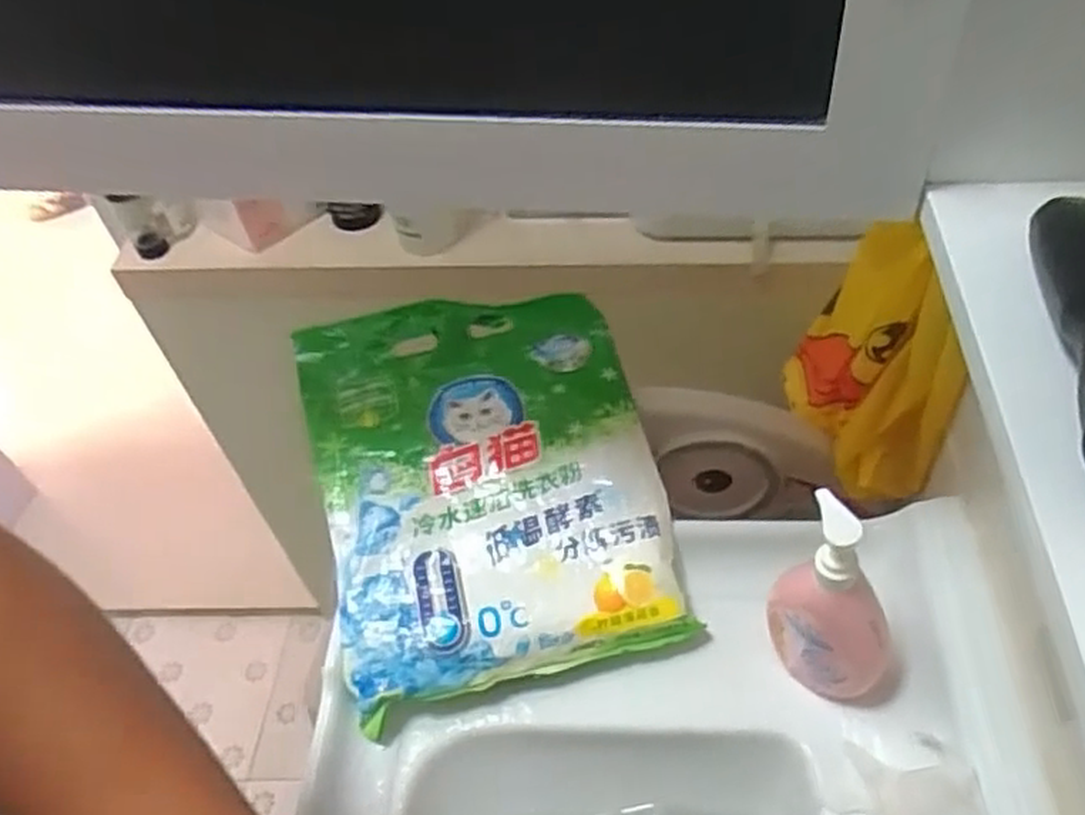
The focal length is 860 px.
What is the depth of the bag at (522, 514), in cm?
70.1
